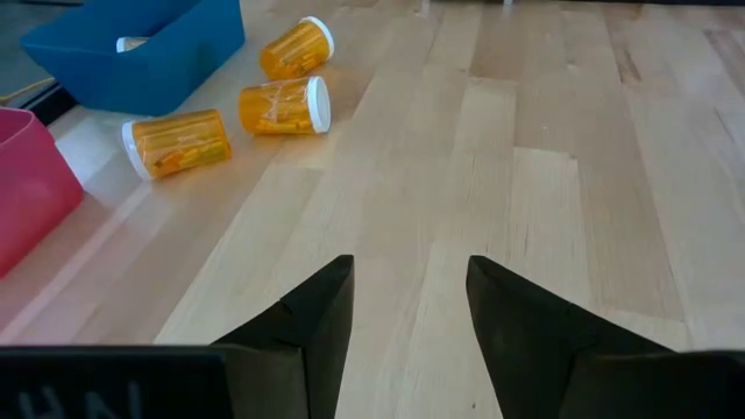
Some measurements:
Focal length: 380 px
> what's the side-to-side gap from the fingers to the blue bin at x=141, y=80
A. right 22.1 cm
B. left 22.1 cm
B. left 22.1 cm
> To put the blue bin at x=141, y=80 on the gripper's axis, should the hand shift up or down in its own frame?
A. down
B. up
B. up
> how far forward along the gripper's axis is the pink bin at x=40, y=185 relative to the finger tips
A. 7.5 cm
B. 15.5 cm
B. 15.5 cm
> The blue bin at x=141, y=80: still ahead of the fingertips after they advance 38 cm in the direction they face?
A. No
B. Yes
A. No
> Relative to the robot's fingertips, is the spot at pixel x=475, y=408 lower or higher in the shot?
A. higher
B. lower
B. lower
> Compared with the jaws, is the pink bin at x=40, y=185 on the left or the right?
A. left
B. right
A. left
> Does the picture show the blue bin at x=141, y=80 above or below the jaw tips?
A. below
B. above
B. above
